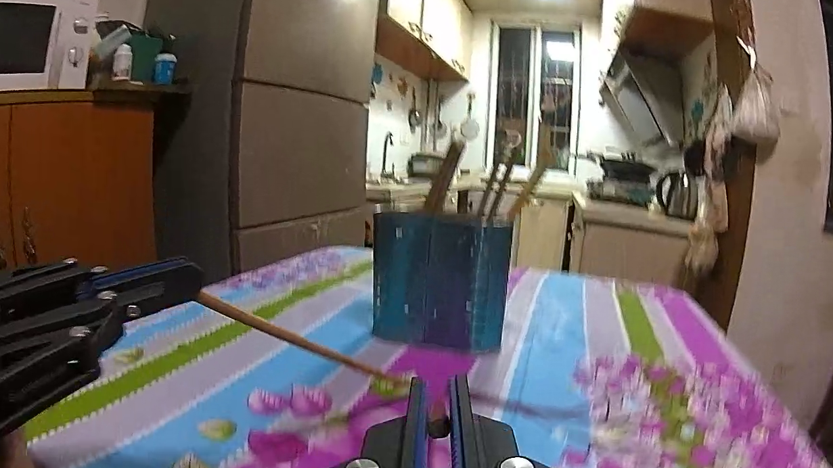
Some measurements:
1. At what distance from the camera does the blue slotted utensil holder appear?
16.2 inches.
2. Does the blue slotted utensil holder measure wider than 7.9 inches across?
No.
